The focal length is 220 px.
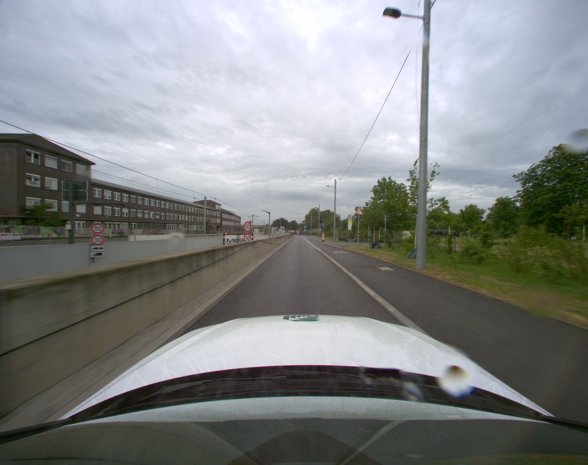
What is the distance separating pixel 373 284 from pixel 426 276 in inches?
93.9

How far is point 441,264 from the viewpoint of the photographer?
9488 mm

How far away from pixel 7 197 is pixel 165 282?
2116 inches

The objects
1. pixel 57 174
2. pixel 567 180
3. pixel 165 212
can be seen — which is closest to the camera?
pixel 567 180

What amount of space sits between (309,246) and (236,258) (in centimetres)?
1648

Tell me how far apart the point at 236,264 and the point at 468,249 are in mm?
11126

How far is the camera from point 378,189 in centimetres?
6164

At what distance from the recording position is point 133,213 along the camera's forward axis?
6063 cm

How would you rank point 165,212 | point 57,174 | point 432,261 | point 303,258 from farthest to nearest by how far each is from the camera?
point 165,212, point 57,174, point 303,258, point 432,261

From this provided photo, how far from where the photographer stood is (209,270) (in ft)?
18.3

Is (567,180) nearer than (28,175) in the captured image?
Yes

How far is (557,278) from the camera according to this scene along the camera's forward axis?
22.7 feet

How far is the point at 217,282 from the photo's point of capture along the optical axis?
6141 millimetres

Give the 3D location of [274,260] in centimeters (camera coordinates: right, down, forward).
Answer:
(-130, 159, 1199)

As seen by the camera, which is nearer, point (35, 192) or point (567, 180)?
point (567, 180)

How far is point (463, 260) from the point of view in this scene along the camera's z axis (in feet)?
37.7

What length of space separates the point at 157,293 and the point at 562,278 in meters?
11.4

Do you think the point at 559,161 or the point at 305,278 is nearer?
the point at 305,278

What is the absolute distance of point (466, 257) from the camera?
13.3 metres

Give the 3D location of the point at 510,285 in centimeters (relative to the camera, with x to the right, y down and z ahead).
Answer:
(582, 147, 601)

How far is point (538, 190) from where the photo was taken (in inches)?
1206

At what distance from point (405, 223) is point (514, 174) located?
26.5 meters

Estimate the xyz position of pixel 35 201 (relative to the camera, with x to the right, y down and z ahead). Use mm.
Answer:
(-44202, -4885, 37022)
